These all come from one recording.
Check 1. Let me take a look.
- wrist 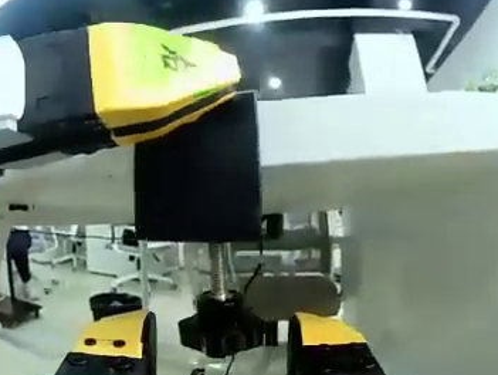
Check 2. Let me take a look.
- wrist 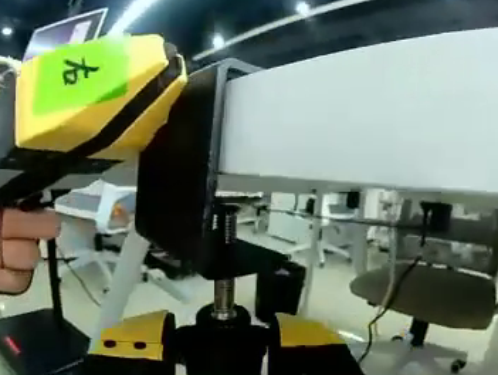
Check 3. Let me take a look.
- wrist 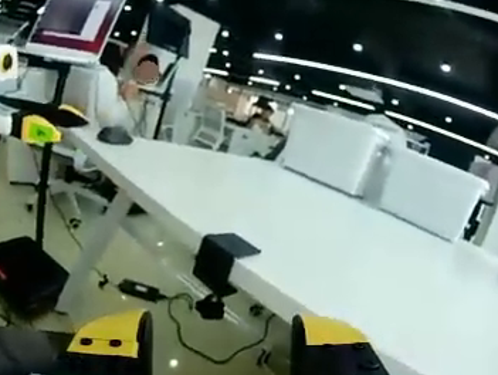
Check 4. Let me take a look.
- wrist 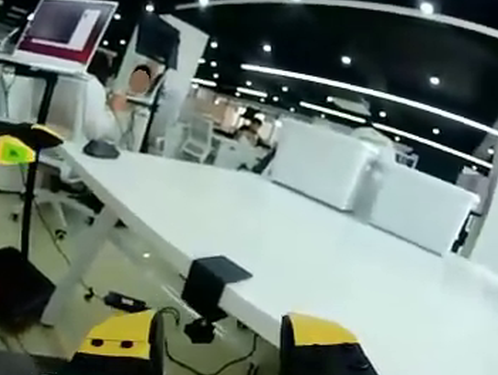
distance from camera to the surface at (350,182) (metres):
1.09
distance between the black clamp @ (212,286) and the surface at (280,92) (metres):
4.90
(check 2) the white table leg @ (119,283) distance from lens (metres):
0.71
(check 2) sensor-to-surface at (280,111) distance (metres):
0.06
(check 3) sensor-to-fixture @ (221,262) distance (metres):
0.32
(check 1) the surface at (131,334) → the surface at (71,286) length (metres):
3.01
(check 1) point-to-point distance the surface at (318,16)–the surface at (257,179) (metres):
3.41
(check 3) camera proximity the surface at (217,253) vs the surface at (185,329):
surface at (217,253)
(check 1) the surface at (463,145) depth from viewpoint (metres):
0.09
